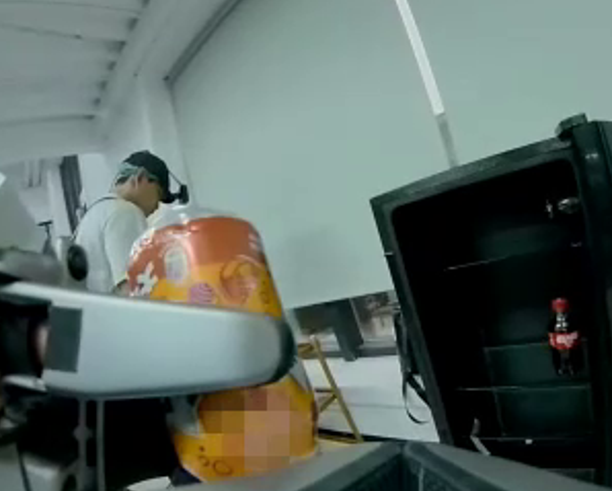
Find the real distance, not the image one, between the spot at pixel (x=465, y=181) and the spot at pixel (x=380, y=60). Measure in mm. Reply in plain English.
Approximately 945 millimetres.
Is the spot at pixel (x=210, y=163) located more distant from the camera compared to the spot at pixel (x=169, y=350)? Reply YES or NO.
YES
What's the depth to the spot at pixel (x=465, y=181)? Measure in mm. Reply in plain English.
The depth is 442 millimetres.
